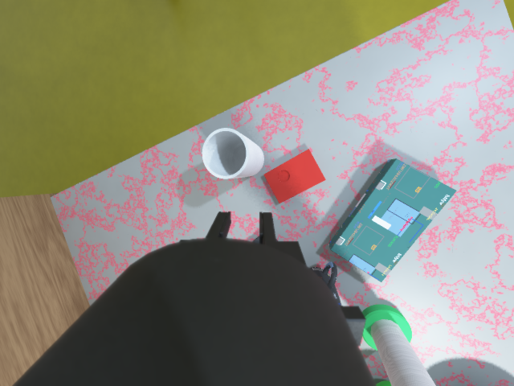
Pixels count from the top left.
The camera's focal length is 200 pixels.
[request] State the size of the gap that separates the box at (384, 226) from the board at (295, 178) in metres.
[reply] 0.08
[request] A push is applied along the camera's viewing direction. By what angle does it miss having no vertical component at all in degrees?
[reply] 75
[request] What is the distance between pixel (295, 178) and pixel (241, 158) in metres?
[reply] 0.13
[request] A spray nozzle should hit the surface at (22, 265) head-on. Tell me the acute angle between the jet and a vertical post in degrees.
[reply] 90
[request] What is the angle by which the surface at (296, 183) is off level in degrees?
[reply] 0
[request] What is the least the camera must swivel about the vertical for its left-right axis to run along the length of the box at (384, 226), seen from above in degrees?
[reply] 59
